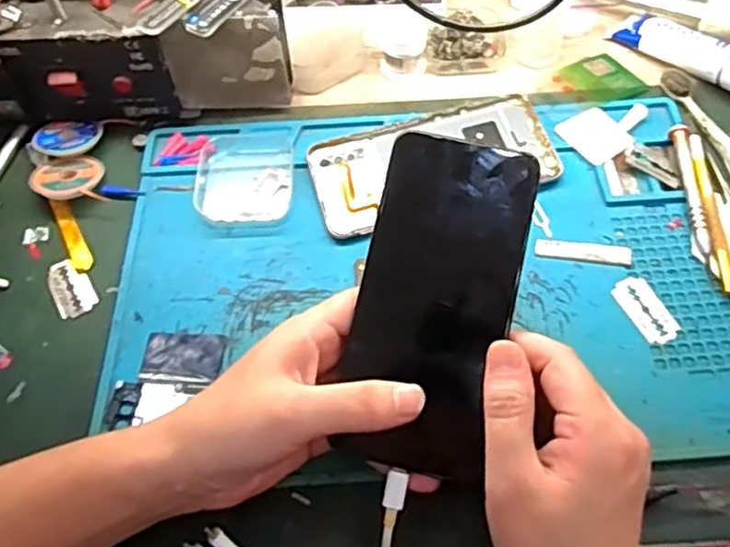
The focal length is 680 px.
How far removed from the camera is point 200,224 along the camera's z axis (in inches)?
17.44

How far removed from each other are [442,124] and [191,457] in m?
0.276

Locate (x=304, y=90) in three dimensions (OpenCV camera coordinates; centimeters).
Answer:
(-4.6, -14.2, 50.8)

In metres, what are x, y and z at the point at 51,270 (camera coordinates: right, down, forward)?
(-0.196, -0.005, 0.435)

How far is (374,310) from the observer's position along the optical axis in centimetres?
33.8

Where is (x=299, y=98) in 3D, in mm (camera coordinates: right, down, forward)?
(-48, -134, 501)

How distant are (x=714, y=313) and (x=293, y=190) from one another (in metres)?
0.269

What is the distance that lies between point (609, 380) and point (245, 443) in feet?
0.667

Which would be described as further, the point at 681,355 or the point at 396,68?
the point at 396,68

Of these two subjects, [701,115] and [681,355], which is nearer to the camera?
[681,355]

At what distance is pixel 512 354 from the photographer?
0.313 m

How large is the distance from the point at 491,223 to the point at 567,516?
0.133m

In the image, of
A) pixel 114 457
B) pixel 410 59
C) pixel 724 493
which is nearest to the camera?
pixel 114 457

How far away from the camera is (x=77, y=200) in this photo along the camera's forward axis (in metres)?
0.458

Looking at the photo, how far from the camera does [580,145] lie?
0.456 metres

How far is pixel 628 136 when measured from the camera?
0.458 m

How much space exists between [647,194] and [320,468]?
26.7 cm

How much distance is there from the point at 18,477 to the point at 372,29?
0.362 metres

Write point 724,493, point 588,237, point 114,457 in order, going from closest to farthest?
point 114,457
point 724,493
point 588,237

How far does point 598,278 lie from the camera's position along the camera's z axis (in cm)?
41.0

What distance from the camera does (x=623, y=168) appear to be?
44.7 centimetres

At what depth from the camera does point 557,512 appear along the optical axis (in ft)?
0.942
